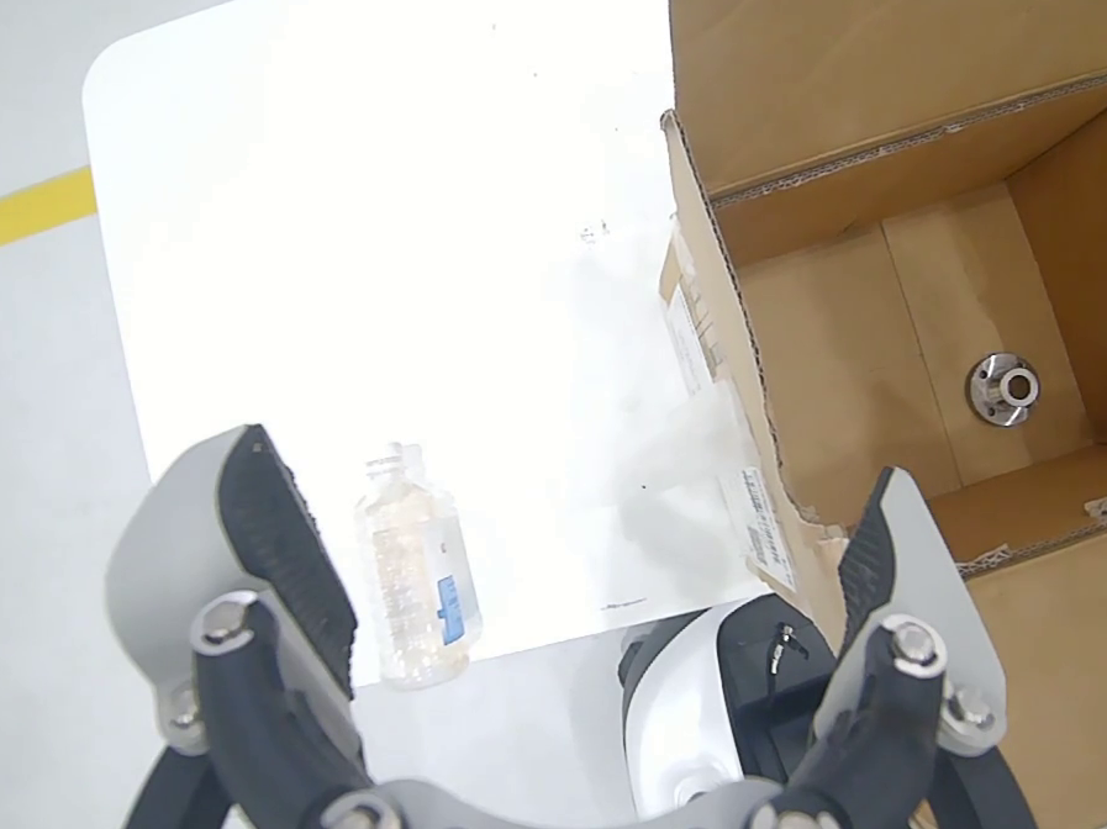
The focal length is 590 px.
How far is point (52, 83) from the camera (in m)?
1.12
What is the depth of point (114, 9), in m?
1.12
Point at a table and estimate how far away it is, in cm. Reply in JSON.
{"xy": [370, 159], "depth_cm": 48.2}
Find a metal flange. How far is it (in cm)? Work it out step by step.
Pixel: (1006, 387)
Edge pixels: (985, 422), (1018, 357)
Apparent span = sqrt((1018 - 985)^2 + (422 - 357)^2) = 73 px
Actual span: about 5.7 cm
Distance from the camera = focal length * actual span / apparent span = 590 * 5.7 / 73 = 46.1 cm
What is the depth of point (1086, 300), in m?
0.42
